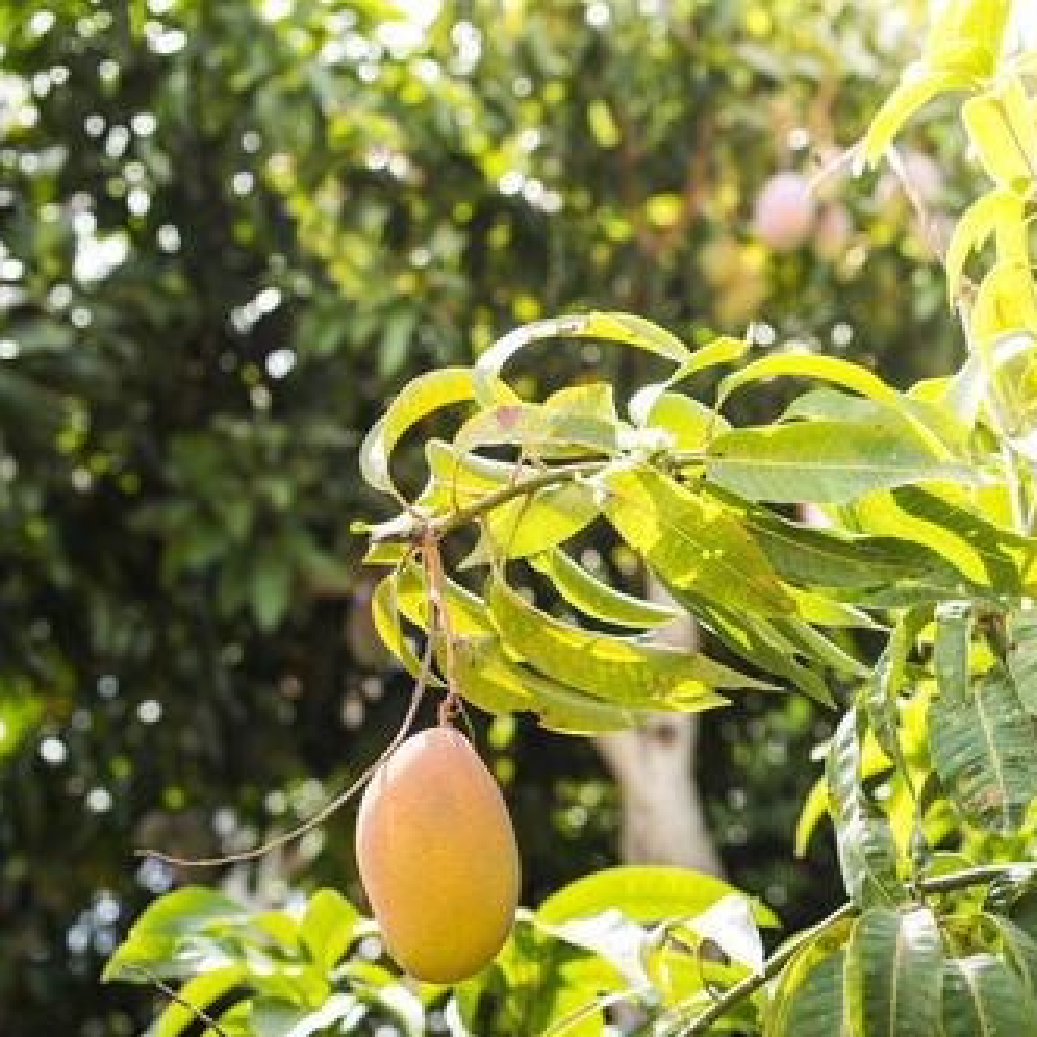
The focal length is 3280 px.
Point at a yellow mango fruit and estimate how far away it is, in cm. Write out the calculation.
Position in the image: (438, 857)
Opposite edges: (429, 729), (451, 979)
Apparent span = √((451 − 429)² + (979 − 729)²) = 251 px
True span ≈ 11.1 cm
Depth = focal length × true span ÷ apparent span = 3280 × 11.1 ÷ 251 = 145.1 cm
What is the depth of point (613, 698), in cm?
150.8
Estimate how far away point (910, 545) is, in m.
1.453
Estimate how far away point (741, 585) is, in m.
1.448
